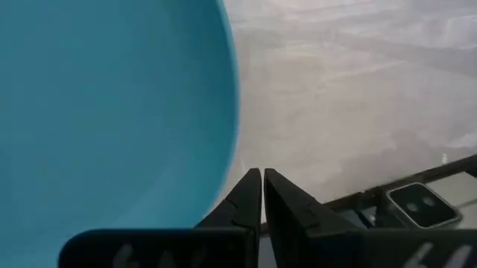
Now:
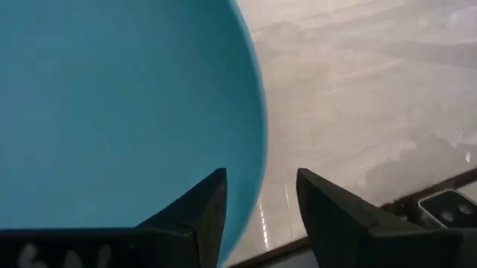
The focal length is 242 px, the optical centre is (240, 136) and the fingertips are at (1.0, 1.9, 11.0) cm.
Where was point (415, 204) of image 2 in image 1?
[384, 194]
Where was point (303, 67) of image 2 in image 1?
[296, 61]
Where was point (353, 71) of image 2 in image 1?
[346, 68]
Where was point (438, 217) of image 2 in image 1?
[403, 208]
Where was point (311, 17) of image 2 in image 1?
[308, 11]
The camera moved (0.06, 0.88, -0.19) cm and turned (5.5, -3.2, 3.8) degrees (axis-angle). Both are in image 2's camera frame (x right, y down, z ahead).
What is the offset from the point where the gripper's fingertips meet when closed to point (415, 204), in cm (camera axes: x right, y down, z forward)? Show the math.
Match in image 1: (384, 194)
Lens distortion: small
Without the rotation = (384, 194) rotated by (-5.5, 3.2, -3.8) degrees = (412, 211)
Parallax in y = 211 - 204 = 7 px, too small to triangulate
Estimated depth ≈ 20.2 cm
Right of the camera ≈ 14.8 cm
Down from the camera ≈ 5.8 cm
From the fingertips = (right, down, depth) - fingertips = (14.8, 5.8, 20.2) - (1.0, 1.9, 11.0) = (13.8, 3.9, 9.2) cm
Between the fingers? no
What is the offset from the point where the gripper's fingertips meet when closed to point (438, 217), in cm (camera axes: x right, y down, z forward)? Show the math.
Match in image 1: (403, 208)
Lens distortion: small
Without the rotation = (403, 208) rotated by (-5.5, 3.2, -3.8) degrees = (435, 225)
Parallax in y = 225 - 217 = 8 px, too small to triangulate
Estimated depth ≈ 18.7 cm
Right of the camera ≈ 15.5 cm
Down from the camera ≈ 6.4 cm
From the fingertips = (right, down, depth) - fingertips = (15.5, 6.4, 18.7) - (1.0, 1.9, 11.0) = (14.5, 4.5, 7.7) cm
Between the fingers? no
